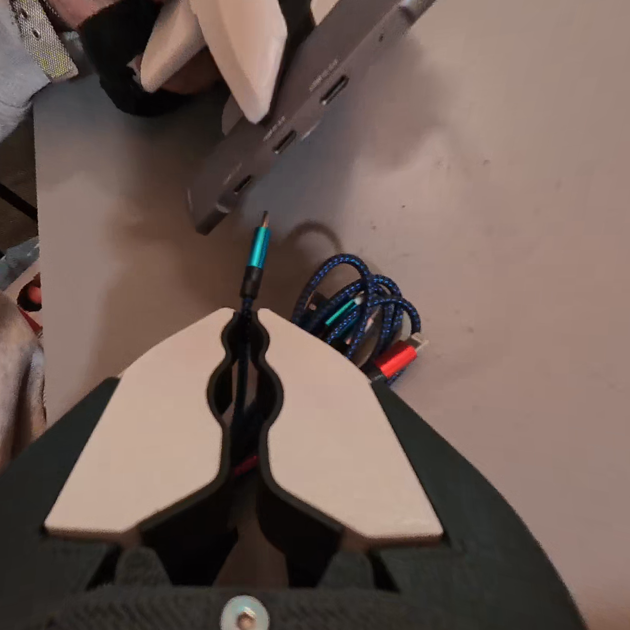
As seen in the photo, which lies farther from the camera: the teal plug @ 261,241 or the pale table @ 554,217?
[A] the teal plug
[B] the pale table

[B] the pale table

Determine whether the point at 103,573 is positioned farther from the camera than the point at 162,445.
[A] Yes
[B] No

[B] No

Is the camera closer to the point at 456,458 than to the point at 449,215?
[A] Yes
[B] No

[A] Yes

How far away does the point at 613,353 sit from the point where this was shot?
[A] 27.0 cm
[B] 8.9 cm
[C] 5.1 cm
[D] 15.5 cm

[D] 15.5 cm

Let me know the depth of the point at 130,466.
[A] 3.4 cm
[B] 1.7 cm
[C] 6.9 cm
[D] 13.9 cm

[C] 6.9 cm

